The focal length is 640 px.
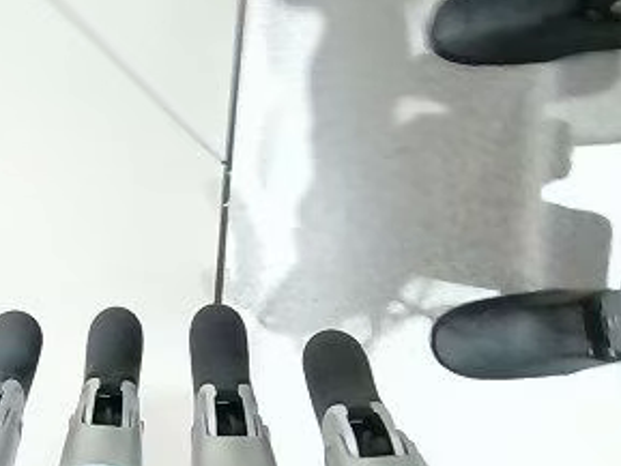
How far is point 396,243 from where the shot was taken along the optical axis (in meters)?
0.558

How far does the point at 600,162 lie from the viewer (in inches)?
21.78

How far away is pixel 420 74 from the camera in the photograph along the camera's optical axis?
0.584 meters

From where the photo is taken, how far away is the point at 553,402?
20.62 inches

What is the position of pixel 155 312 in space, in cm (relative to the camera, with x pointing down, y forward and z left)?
(5.0, 41.3, 9.8)

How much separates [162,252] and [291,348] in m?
0.176

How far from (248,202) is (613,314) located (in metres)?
0.269

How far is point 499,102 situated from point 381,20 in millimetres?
115

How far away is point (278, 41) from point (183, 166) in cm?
20.7

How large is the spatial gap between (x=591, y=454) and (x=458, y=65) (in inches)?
12.05

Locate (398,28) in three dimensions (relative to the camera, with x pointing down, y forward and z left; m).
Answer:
(-0.161, 0.594, -0.063)

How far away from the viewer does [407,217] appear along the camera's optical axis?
1.840ft

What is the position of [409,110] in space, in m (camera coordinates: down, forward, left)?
(-0.094, 0.578, -0.072)

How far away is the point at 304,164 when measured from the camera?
578mm

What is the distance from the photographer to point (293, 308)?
55.3cm

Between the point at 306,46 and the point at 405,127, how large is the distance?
0.364 feet

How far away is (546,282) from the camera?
0.539 m

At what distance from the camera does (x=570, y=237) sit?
0.544 metres
